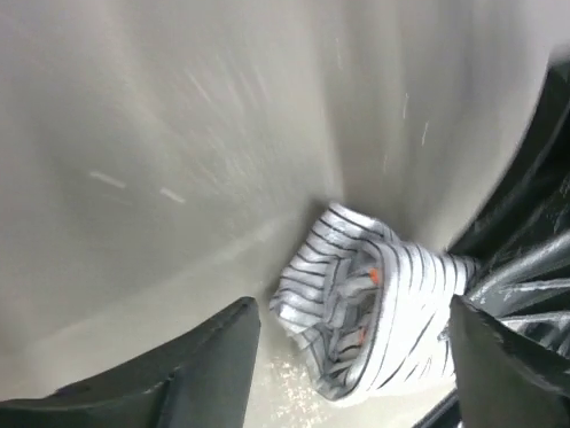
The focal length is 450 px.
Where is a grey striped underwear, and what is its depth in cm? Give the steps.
Pixel: (361, 297)
Edge pixels: (335, 402), (402, 241)
Size in pixels = sqrt((402 - 335)**2 + (402 - 241)**2) = 174 px
Physical size ~ 7.5 cm
Depth = focal length * physical size / size in pixels = 450 * 7.5 / 174 = 19.4 cm
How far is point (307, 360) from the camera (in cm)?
20.8
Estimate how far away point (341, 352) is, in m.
0.201
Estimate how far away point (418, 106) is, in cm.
22.5
